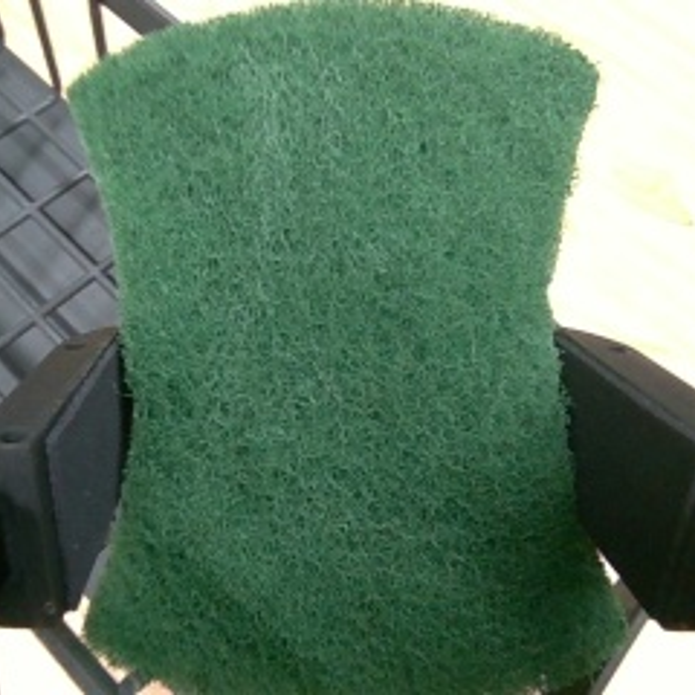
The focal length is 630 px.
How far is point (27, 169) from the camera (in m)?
0.23
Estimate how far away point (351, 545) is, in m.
0.08
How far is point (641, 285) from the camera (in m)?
0.24
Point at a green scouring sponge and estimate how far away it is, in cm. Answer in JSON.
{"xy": [331, 140], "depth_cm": 8.0}
